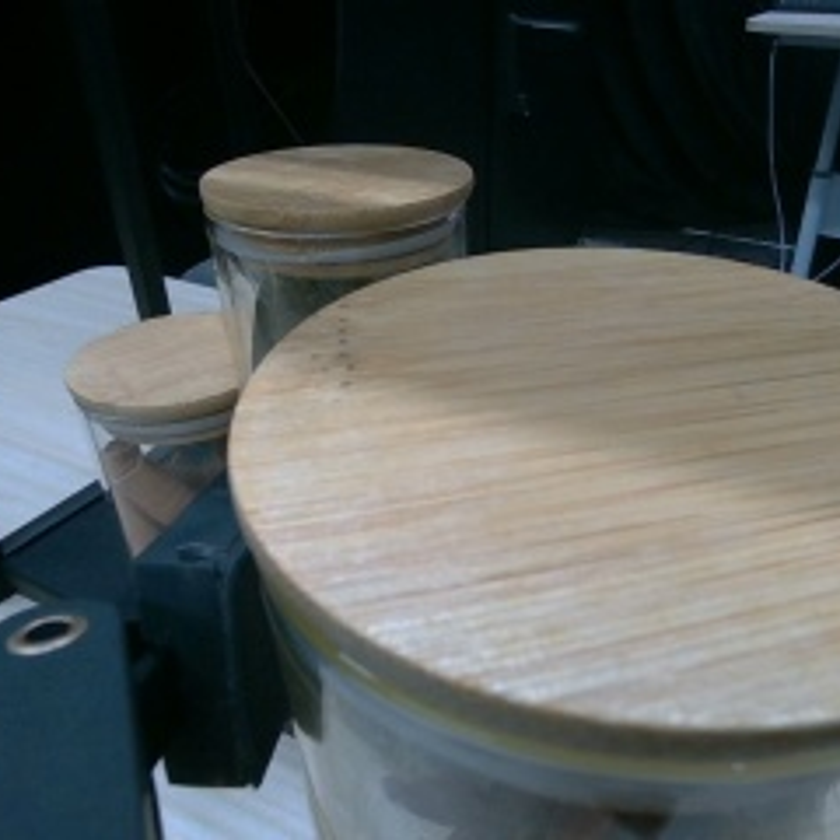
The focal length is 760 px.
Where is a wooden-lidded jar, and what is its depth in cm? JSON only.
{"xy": [334, 218], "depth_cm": 16.6}
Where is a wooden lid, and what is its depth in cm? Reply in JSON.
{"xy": [152, 376], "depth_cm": 23.3}
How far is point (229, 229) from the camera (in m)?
0.174
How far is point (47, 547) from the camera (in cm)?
29.6
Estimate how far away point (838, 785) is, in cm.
5.7
